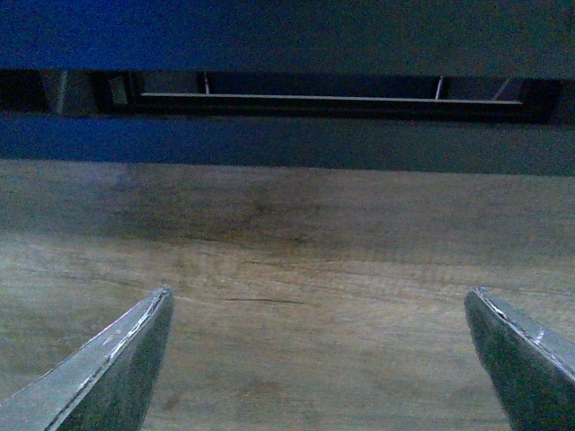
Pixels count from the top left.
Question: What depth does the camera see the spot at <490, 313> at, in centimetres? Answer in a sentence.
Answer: Looking through the camera, the spot at <490, 313> is about 8.9 cm away.

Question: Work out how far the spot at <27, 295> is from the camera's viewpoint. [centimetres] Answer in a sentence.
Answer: From the viewpoint of this photo, the spot at <27, 295> is 28.4 cm away.

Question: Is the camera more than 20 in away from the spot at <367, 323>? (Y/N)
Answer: N

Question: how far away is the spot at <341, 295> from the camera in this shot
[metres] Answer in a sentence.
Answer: The depth of the spot at <341, 295> is 0.267 m.

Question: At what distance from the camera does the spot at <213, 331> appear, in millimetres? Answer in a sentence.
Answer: The spot at <213, 331> sits 292 mm from the camera.

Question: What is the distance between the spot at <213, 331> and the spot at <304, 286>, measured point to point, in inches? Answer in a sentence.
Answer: The spot at <213, 331> and the spot at <304, 286> sit about 3.5 in from each other.

